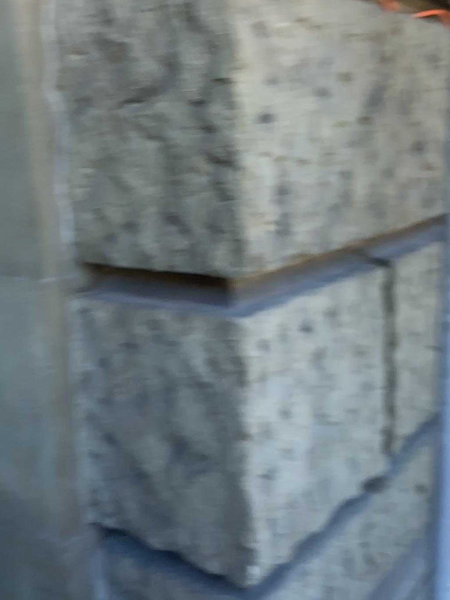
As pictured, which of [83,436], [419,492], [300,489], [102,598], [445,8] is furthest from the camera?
[419,492]

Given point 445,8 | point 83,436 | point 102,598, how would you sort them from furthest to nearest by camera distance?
point 445,8 → point 102,598 → point 83,436

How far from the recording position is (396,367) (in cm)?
157

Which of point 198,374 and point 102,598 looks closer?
point 198,374

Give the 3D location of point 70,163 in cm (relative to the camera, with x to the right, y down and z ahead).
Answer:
(-27, -24, 122)

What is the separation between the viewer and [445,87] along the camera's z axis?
1669 millimetres

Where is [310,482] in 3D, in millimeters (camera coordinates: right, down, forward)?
(154, 328, 1289)

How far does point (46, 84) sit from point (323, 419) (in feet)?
2.53

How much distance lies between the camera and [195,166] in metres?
1.06

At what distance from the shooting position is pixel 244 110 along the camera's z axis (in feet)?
3.32

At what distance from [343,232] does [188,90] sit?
1.36ft

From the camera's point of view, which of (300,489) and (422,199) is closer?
(300,489)

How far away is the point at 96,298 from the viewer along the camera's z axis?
128 cm

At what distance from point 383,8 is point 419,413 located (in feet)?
3.06

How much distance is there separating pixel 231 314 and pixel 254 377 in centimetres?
11

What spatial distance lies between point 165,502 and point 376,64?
907 millimetres

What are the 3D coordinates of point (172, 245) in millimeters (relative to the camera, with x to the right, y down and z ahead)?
(-84, -86, 1121)

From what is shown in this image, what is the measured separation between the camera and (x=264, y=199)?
41.8 inches

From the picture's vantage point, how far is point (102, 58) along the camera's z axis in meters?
1.13

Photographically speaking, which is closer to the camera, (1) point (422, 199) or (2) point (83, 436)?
(2) point (83, 436)

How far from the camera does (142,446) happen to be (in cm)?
127

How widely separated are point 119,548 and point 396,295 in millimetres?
768

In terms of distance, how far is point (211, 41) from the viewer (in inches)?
39.0
